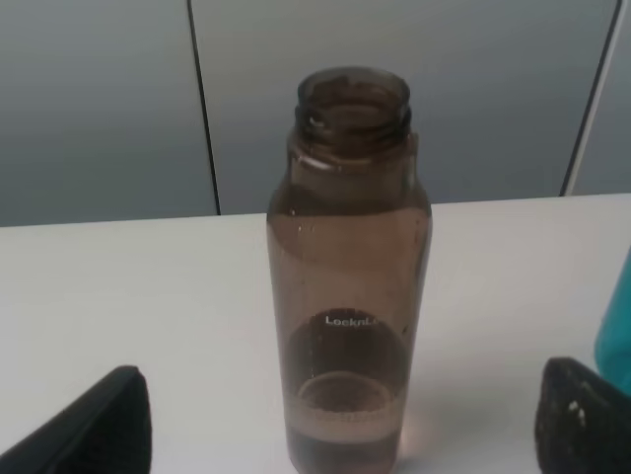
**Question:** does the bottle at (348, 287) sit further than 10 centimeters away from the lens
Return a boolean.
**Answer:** true

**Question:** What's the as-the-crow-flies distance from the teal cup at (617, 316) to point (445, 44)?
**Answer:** ~30.5 centimeters

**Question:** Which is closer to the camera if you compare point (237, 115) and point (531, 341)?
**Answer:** point (531, 341)

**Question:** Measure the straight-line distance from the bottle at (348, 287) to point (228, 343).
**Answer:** ~18.7 centimeters

